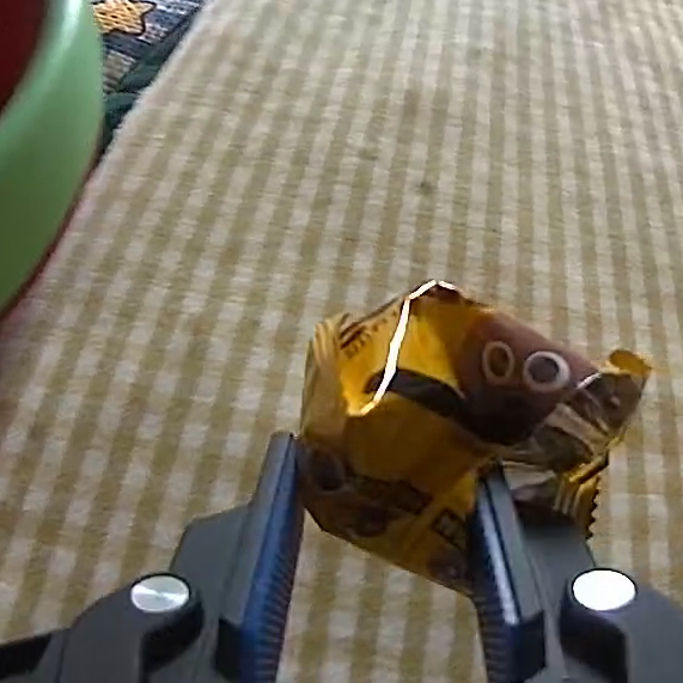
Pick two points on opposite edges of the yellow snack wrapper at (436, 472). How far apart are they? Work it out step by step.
Actual size ≈ 4.3 cm
Opposite edges: (402, 566), (498, 309)
Size in pixels = √((498 - 402)² + (566 - 309)²) = 274 px
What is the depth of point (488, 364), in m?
0.11
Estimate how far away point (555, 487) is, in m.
0.10
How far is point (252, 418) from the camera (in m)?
0.17
